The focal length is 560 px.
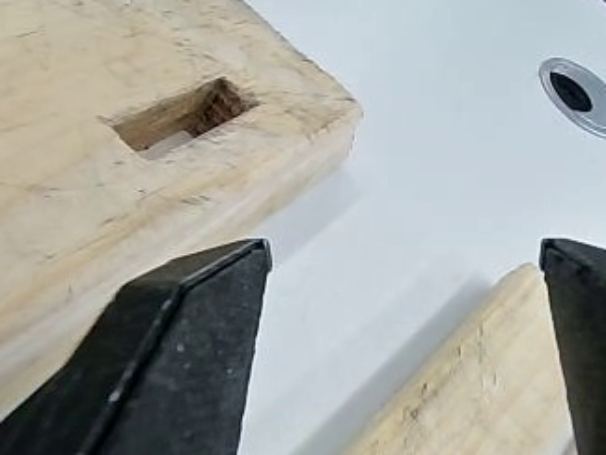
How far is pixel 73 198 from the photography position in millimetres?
132

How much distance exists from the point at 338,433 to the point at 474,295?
70 millimetres

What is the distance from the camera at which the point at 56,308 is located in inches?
4.76

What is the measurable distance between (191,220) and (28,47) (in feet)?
0.19

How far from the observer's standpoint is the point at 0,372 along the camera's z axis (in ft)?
0.39

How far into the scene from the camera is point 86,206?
0.433 feet

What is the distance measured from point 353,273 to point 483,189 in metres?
0.08

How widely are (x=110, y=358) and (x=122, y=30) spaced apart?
122 mm

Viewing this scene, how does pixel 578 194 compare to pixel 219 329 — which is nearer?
pixel 219 329

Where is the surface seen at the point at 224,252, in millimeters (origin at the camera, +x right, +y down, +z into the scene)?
(-12, 4, 97)

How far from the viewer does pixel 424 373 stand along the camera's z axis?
5.66 inches

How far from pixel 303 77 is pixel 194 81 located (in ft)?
0.11

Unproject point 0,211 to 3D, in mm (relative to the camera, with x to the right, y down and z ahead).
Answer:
(-58, -3, 126)

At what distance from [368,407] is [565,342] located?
0.258 feet

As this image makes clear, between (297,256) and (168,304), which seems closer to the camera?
(168,304)

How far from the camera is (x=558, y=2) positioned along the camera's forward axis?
0.34 m

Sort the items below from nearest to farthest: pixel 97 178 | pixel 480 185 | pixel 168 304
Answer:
pixel 168 304 → pixel 97 178 → pixel 480 185

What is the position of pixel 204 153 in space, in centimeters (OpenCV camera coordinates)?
(-2.4, -1.9, 15.0)

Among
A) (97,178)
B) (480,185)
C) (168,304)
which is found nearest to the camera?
(168,304)

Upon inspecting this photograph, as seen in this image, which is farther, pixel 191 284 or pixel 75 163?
pixel 75 163

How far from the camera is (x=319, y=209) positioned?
0.19 metres

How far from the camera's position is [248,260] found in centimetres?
9.8

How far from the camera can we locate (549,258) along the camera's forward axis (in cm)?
9.5
